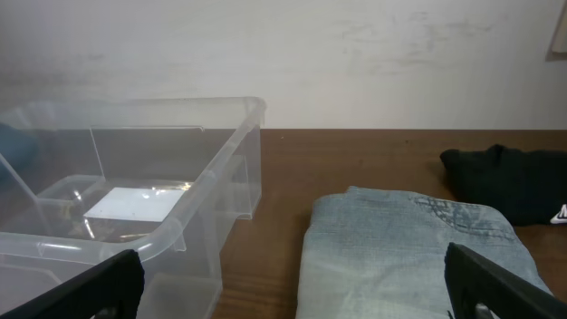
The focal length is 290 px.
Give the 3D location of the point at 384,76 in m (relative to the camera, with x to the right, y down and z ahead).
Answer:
(0.192, -0.158, 0.558)

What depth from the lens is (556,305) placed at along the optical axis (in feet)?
0.199

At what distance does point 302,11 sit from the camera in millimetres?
527

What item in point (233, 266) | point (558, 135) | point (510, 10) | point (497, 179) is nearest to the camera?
point (233, 266)

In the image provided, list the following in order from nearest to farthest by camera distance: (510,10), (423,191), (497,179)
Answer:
(497,179) → (423,191) → (510,10)

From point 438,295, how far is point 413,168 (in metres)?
0.277

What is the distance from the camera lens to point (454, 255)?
0.090 meters

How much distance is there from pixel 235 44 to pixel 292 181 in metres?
0.304

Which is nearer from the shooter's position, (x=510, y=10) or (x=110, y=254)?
(x=110, y=254)

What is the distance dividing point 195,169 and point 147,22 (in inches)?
13.65

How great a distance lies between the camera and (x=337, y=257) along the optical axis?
26.8 cm

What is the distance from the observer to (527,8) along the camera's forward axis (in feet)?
1.547

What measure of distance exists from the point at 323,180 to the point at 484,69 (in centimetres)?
36.3

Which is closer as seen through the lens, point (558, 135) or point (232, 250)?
point (232, 250)

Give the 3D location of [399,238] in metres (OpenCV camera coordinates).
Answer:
(0.106, 0.072, 0.269)

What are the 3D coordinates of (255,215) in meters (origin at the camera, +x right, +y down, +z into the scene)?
(-0.037, 0.075, 0.397)

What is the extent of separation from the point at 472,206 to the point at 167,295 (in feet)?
0.942

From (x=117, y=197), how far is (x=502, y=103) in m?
0.692

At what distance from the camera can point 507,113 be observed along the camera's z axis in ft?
1.822

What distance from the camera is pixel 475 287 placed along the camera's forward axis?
79 mm

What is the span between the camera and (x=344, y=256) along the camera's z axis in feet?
0.878

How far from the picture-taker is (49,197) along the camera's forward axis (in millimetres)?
455

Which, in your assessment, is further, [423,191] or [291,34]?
[291,34]
